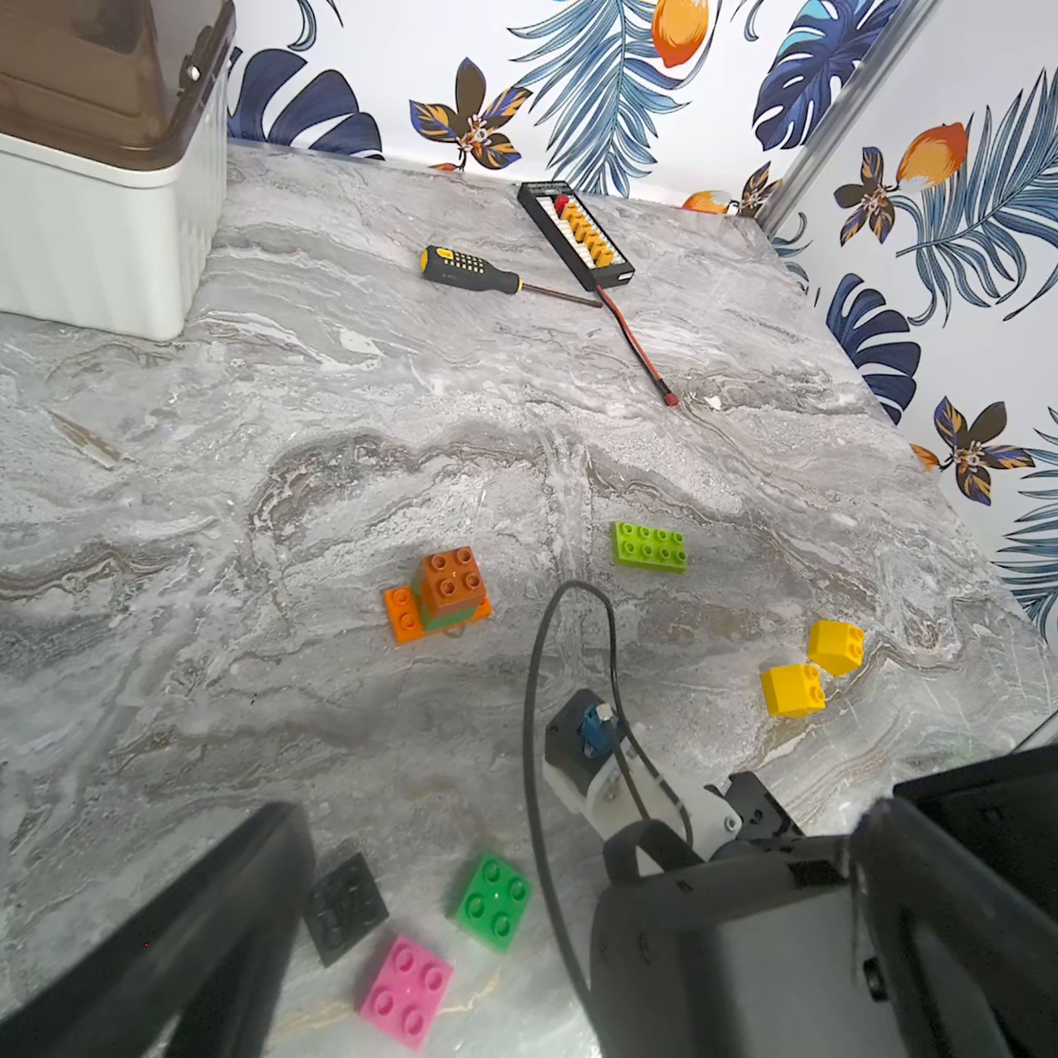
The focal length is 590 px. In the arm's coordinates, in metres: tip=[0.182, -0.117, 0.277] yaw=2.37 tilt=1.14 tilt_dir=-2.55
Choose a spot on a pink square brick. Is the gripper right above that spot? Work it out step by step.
Pink square brick: at (403, 1001)
Going straight down, the gripper lands at: (370, 918)
Offset right in the image ≈ 0.022 m
Offset up in the image ≈ -0.029 m
Image right, in the arm's axes = (cos(yaw), sin(yaw)) = (cos(2.37), sin(2.37)) = (-0.717, 0.697)
Image up, in the arm's axes = (-sin(yaw), cos(yaw)) = (-0.697, -0.717)
Move = offset right × image right + offset up × image up = 0.022 × (-0.717, 0.697) + (-0.029) × (-0.697, -0.717) = (0.004, 0.036) m
Target = tip + move = (0.182, -0.117) + (0.004, 0.036) = (0.186, -0.081) m
Distance to move = √(0.004² + 0.036²) = 0.036 m
Lined up (within 0.02 m)? 0.036 ≥ 0.02, so no
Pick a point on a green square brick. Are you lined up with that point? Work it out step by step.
Green square brick: at (497, 894)
Going straight down, the gripper lands at: (370, 918)
Offset right in the image ≈ 0.063 m
Offset up in the image ≈ 0.011 m
Image right, in the arm's axes = (cos(yaw), sin(yaw)) = (cos(2.37), sin(2.37)) = (-0.717, 0.697)
Image up, in the arm's axes = (-sin(yaw), cos(yaw)) = (-0.697, -0.717)
Move = offset right × image right + offset up × image up = 0.063 × (-0.717, 0.697) + 0.011 × (-0.697, -0.717) = (-0.053, 0.036) m
Target = tip + move = (0.182, -0.117) + (-0.053, 0.036) = (0.129, -0.081) m
Distance to move = √((-0.053)² + 0.036²) = 0.064 m
Lined up (within 0.02 m)? 0.064 ≥ 0.02, so no
